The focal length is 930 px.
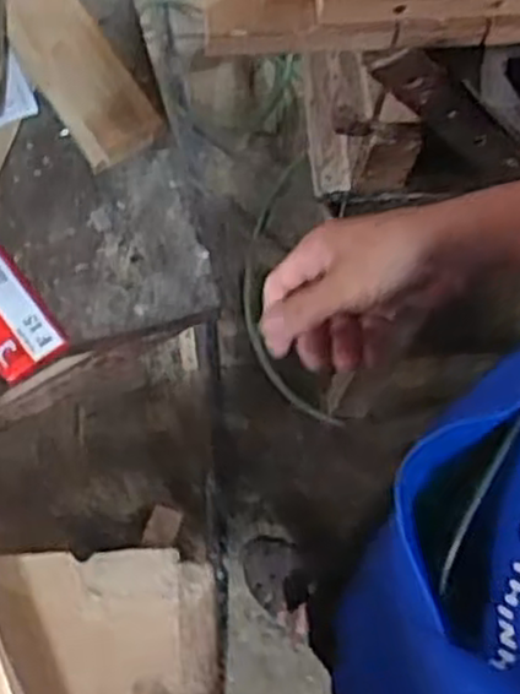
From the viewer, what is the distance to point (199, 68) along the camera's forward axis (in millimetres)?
1707

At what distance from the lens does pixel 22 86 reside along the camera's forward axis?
2.830 feet

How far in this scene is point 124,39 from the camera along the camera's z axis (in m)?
0.942

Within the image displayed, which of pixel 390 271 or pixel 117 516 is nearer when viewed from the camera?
pixel 390 271

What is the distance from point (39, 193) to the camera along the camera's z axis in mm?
886

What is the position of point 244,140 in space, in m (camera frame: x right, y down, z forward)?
(-0.029, -0.381, 1.690)

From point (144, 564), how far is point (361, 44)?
390 mm

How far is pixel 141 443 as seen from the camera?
1.548 meters

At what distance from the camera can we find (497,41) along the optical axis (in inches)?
23.87

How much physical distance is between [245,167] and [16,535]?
75.5 centimetres

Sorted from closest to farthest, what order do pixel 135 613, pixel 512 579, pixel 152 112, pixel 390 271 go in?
pixel 512 579 < pixel 390 271 < pixel 135 613 < pixel 152 112

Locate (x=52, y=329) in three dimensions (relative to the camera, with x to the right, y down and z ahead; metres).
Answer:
(-0.185, -0.016, 0.813)

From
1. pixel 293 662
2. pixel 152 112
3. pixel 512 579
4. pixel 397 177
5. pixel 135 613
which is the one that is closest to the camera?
pixel 512 579

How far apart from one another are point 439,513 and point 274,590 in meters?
1.114

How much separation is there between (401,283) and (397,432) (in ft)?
3.512

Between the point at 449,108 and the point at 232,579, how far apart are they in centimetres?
96.0

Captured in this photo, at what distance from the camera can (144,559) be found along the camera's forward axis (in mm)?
679

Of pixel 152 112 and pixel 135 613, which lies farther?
pixel 152 112

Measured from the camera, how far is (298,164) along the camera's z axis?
1551 mm

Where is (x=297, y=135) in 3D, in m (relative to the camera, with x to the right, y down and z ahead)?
(0.068, -0.391, 1.704)

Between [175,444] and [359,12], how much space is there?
3.494ft

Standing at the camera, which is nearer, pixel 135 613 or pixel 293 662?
pixel 135 613

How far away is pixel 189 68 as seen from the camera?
1691 millimetres
